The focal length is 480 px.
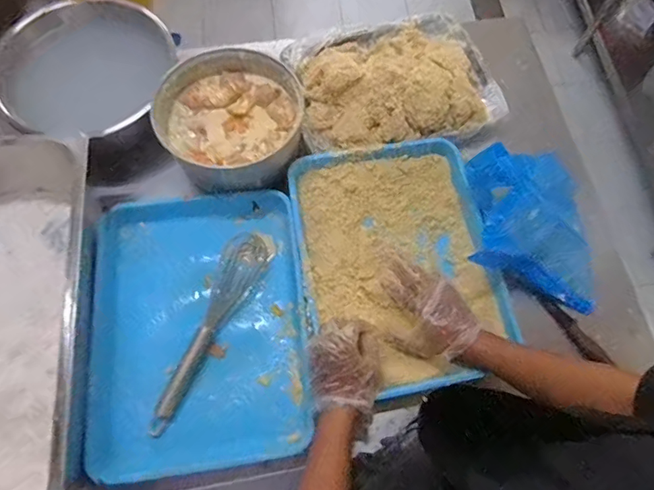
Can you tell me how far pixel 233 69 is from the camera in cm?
82.4

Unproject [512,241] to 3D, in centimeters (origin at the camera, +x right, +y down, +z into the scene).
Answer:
(28.7, -0.5, 72.1)

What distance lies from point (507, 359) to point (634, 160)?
1.39 meters

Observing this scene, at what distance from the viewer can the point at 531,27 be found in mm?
2141

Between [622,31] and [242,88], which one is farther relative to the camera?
[622,31]

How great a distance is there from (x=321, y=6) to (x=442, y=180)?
62.40 inches

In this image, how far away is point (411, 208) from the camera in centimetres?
82.0

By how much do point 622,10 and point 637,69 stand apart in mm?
230

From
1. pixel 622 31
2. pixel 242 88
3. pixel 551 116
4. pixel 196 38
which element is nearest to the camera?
pixel 242 88

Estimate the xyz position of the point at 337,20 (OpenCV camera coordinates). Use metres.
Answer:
(0.047, -0.973, 2.071)

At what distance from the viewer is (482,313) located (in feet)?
2.37

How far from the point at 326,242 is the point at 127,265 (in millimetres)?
315

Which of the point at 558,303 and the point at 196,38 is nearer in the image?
the point at 558,303

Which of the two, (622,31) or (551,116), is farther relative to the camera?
(622,31)

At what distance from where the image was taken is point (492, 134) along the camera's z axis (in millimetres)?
858

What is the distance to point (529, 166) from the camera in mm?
733

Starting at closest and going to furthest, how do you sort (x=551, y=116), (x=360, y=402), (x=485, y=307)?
1. (x=360, y=402)
2. (x=485, y=307)
3. (x=551, y=116)

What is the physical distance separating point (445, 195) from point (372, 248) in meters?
0.17

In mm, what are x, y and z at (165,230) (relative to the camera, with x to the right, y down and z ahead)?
(-265, -24, 807)

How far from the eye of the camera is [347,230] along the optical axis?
0.80 metres

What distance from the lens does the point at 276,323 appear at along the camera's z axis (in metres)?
0.75

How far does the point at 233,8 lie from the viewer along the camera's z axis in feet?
6.80

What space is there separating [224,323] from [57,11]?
57.4 cm
